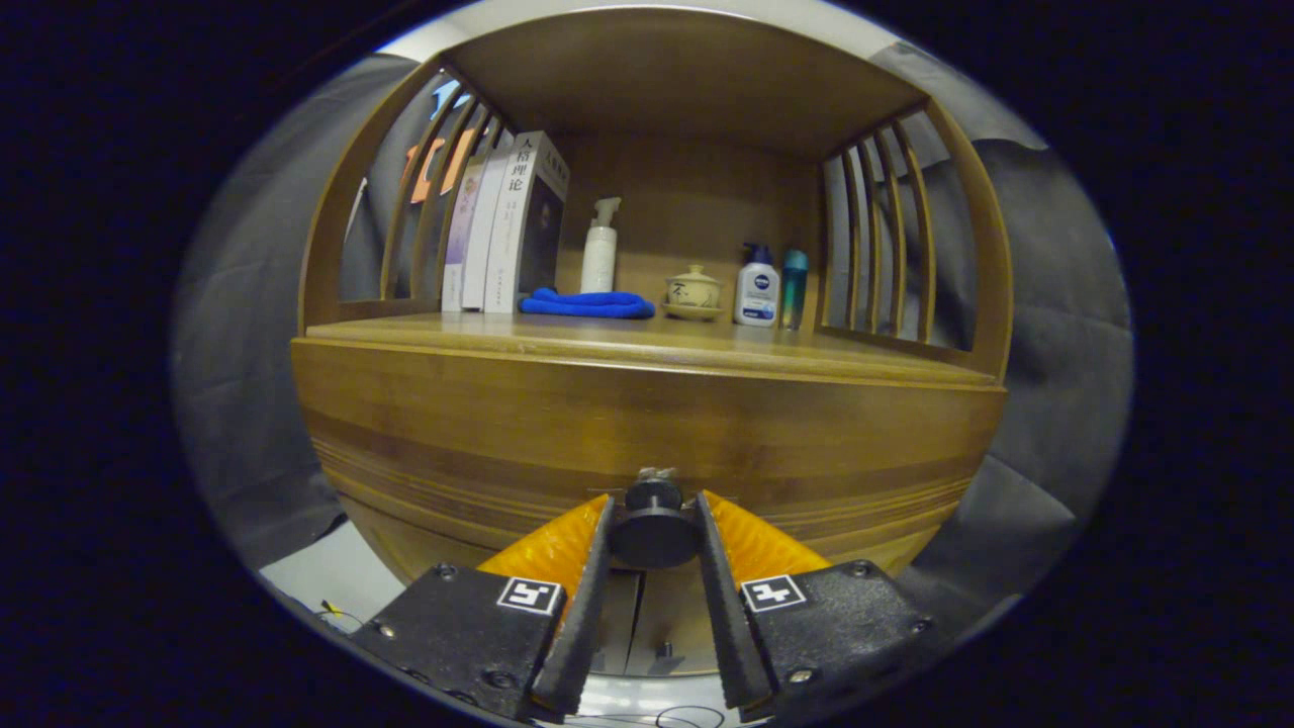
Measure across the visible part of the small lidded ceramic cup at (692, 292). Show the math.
True size ≈ 8.5 cm
Edge pixels: (665, 292), (721, 292)
Apparent size = 721 - 665 = 56 px
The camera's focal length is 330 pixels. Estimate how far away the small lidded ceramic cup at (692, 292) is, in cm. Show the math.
Depth = focal length * true size / apparent size = 330 * 8.5 / 56 = 50.1 cm
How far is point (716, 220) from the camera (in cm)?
50.1
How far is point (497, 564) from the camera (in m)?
0.08
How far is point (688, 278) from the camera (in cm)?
45.8
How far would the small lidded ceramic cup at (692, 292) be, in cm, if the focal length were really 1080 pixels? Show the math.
Depth = focal length * true size / apparent size = 1080 * 8.5 / 56 = 163.9 cm
